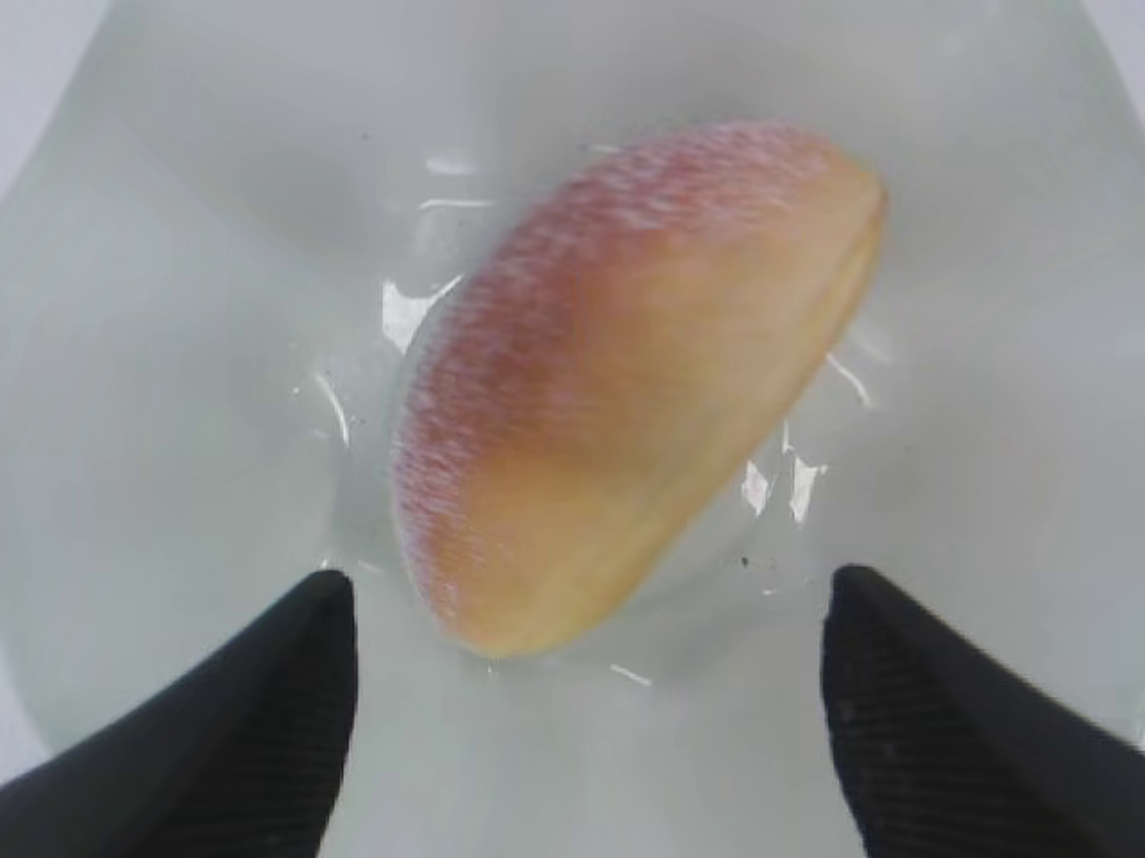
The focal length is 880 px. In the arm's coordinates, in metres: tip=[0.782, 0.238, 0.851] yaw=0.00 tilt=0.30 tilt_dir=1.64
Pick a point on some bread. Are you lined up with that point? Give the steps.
Bread: pixel (641, 329)
Spot straight below the gripper: (590, 576)
Offset right in the picture ≈ 0.007 m
Offset up in the picture ≈ 0.042 m
Picture right, in the arm's axes = (cos(yaw), sin(yaw)) = (cos(0.00), sin(0.00)) = (1.000, 0.000)
Picture up, in the arm's axes = (-sin(yaw), cos(yaw)) = (0.000, 1.000)
Move = offset right × picture right + offset up × picture up = 0.007 × (1.000, 0.000) + 0.042 × (0.000, 1.000) = (0.007, 0.042) m
Target = tip + move = (0.782, 0.238) + (0.007, 0.042) = (0.789, 0.280) m
Distance to move = √(0.007² + 0.042²) = 0.043 m
Lined up (within 0.02 m)? 0.043 ≥ 0.02, so no
